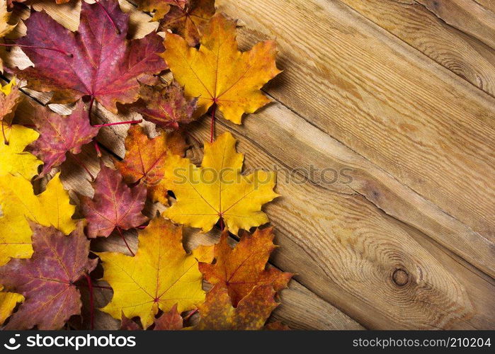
[INFO] depth reading for the yellow maple leaf at (222, 69): 0.778 m
[INFO] depth of the red maple leaf at (112, 204): 0.774 m
[INFO] the leaf stem at (90, 301) depth (from camera): 0.786 m
[INFO] range to the spot at (247, 219): 0.780 m
